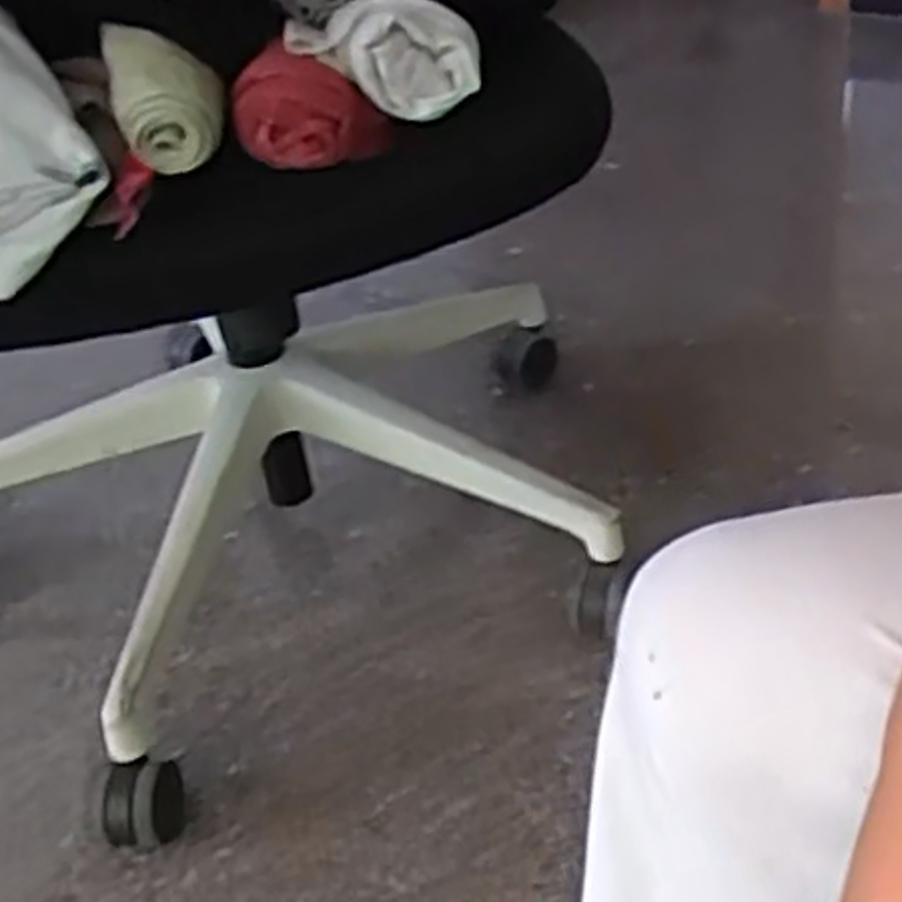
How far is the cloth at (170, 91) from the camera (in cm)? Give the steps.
Opposite edges: (159, 34), (159, 175)
Actual size ~ 8.1 cm
Size in pixels = 175 - 34 = 141 px
Focal length ~ 1180 px
Depth = focal length * actual size / size in pixels = 1180 * 8.1 / 141 = 67.8 cm
